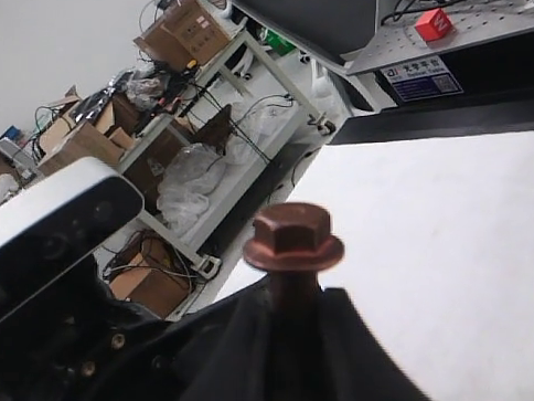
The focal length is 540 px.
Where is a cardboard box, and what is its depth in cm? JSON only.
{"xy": [145, 284], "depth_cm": 260.8}
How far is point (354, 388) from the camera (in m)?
0.081
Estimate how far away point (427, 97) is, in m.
0.832
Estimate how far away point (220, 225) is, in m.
2.959
